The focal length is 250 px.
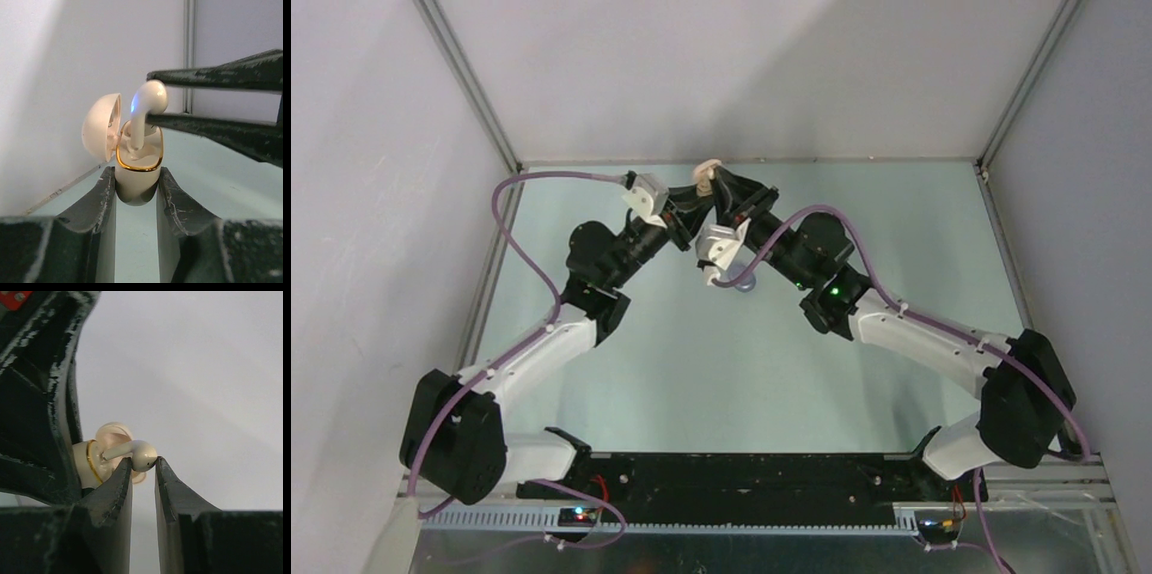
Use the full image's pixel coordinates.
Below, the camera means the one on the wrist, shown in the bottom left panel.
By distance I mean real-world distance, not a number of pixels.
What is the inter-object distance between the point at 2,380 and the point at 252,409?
544mm

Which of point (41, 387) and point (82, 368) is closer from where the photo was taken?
point (41, 387)

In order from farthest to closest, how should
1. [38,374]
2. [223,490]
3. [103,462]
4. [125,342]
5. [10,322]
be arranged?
[125,342] > [223,490] > [103,462] > [38,374] > [10,322]

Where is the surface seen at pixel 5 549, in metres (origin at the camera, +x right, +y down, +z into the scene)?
(-0.017, 0.015, 0.031)

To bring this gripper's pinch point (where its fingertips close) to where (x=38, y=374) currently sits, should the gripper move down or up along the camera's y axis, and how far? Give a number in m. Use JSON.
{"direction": "up", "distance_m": 0.040}

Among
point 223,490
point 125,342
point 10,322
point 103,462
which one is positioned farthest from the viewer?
point 125,342

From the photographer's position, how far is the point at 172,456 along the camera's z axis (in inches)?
22.61

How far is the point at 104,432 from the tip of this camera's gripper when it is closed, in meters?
0.029

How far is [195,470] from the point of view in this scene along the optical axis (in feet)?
1.848

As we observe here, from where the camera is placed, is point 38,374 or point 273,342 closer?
point 38,374

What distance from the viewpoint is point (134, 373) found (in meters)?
0.602

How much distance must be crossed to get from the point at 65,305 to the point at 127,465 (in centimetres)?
7.5

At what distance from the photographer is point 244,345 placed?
56.4cm

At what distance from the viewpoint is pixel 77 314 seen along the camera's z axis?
8.1 centimetres

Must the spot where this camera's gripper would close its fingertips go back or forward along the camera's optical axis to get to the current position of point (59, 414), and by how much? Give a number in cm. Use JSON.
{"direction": "back", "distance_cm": 3.5}

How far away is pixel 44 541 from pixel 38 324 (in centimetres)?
6.8

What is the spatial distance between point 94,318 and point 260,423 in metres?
0.466

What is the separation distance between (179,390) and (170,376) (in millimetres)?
41

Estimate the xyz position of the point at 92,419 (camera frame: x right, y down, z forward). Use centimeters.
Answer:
(-11.7, -3.2, 61.1)

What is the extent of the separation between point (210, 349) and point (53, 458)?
0.528m

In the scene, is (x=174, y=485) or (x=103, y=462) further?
(x=103, y=462)

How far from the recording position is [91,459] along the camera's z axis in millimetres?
143

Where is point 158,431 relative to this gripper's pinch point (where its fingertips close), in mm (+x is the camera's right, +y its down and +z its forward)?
(37, -20, 434)

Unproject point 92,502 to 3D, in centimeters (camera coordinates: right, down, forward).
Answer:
(-1.6, 2.3, 8.3)

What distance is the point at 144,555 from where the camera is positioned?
0.570 meters

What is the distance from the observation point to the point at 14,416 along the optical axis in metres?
0.114

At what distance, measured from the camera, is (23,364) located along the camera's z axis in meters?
0.093
